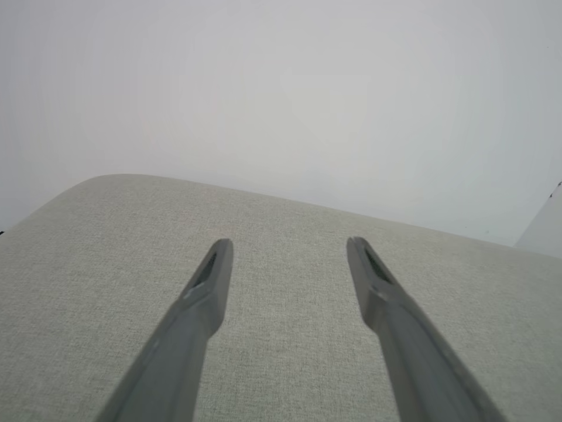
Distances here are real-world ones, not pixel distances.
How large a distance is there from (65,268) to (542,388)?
0.442 metres

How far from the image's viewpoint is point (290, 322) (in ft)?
0.836

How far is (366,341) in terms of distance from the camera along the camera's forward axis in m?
0.249

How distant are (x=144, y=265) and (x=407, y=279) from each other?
28.0 centimetres

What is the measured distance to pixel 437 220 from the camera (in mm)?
694

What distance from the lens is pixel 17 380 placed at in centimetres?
18.2

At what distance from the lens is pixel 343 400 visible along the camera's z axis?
21.0 centimetres

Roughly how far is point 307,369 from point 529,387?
7.79 inches

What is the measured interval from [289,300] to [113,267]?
17.1 cm

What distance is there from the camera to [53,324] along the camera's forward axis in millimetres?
218

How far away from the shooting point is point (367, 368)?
230mm

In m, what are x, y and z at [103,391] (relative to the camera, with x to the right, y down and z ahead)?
(-0.117, 0.118, 0.188)

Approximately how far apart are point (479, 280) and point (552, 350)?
95 millimetres

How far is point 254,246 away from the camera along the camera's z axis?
1.088 ft

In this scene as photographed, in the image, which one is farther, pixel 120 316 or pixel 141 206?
pixel 141 206

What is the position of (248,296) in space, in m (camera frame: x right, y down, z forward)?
(-0.031, 0.080, 0.271)

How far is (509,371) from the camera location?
24.2cm

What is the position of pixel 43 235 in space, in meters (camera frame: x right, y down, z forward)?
(-0.251, 0.026, 0.301)

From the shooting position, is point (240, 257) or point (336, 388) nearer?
point (336, 388)

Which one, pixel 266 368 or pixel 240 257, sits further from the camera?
pixel 240 257

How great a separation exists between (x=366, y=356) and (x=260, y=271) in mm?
126
